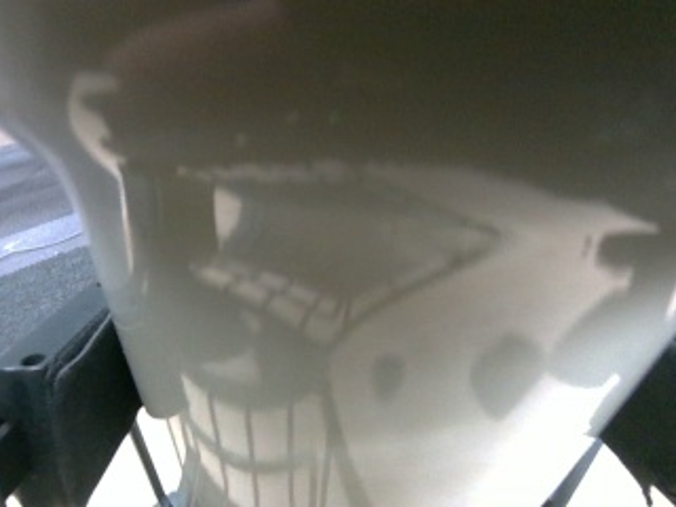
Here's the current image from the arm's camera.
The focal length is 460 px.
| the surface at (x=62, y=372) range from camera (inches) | 2.5 |
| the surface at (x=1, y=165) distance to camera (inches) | 68.1 |
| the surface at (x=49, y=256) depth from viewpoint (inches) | 52.1 |
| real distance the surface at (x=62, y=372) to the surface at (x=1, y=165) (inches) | 84.4 |
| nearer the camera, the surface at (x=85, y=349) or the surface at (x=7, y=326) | surface at (x=85, y=349) |
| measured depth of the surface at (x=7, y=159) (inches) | 69.8 |
